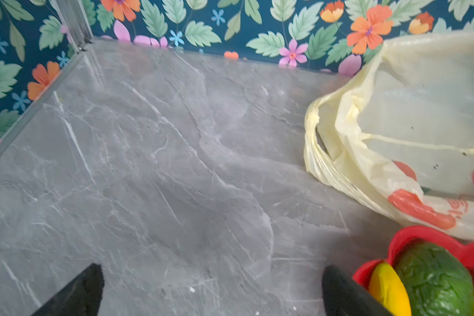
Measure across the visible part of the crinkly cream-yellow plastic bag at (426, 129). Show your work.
True size ≈ 21.4 cm
Edge pixels: (426, 35), (426, 225)
Size in pixels = 225 - 35 = 190 px
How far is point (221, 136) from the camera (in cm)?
35.7
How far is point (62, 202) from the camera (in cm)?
28.4
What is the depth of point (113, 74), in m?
0.431
